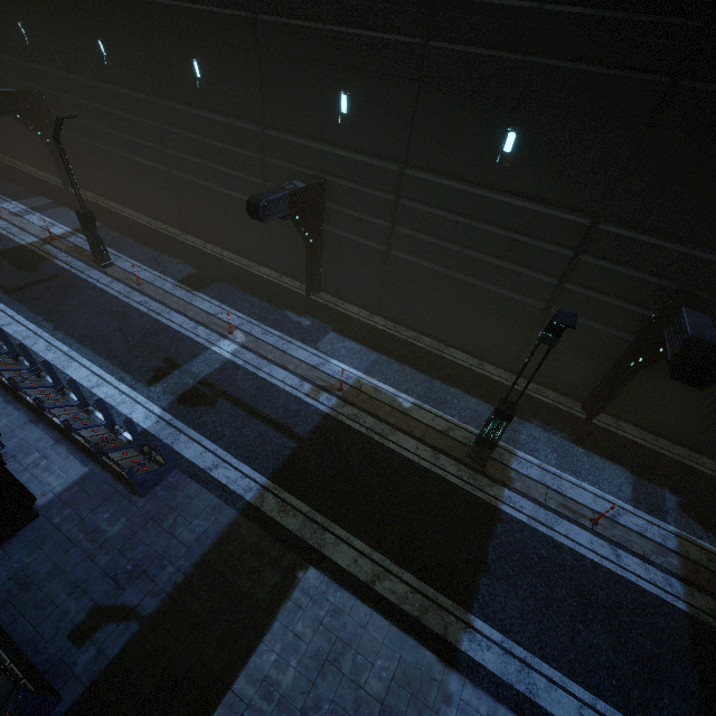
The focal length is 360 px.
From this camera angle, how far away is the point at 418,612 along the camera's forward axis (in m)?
7.74

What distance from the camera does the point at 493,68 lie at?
9.23m

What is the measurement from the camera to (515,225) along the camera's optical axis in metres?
11.0

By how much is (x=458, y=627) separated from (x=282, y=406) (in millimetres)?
7250

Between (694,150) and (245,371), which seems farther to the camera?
(245,371)

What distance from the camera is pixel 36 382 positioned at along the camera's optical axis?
10.5m

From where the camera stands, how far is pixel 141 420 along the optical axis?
1047 cm

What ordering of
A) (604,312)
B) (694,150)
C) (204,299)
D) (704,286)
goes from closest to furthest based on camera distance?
(694,150) → (704,286) → (604,312) → (204,299)

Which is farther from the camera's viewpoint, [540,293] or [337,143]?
[337,143]

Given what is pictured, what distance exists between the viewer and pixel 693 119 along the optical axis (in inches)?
315

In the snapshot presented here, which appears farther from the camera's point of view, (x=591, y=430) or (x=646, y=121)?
(x=591, y=430)

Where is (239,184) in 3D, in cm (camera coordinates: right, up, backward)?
(-512, 755, -1554)

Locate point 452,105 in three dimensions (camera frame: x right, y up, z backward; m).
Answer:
(2.72, 7.26, -10.30)

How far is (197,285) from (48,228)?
812 centimetres

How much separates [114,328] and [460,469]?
13034 mm

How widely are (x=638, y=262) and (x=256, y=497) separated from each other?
1210 centimetres

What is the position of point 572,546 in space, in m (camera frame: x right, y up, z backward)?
(5.50, -4.84, -9.19)

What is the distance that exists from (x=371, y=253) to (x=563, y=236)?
6562 millimetres

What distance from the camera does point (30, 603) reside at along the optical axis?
23.3 feet

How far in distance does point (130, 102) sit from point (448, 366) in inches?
722

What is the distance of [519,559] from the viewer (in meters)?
8.79

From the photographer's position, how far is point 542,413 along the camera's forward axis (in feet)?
41.1

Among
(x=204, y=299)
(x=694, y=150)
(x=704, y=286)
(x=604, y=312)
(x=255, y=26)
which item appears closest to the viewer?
(x=694, y=150)
